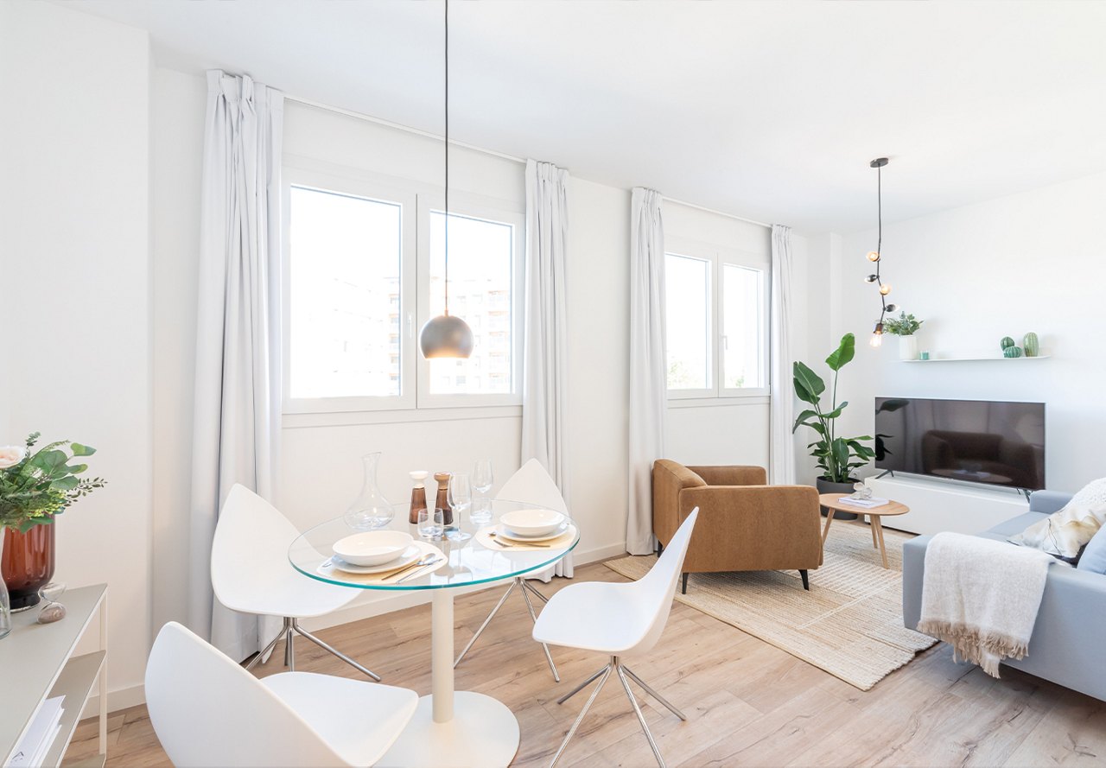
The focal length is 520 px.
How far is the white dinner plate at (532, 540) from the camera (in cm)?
192.9
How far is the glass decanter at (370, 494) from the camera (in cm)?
198.6
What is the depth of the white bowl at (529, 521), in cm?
202.7
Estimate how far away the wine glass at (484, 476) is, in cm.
215.4
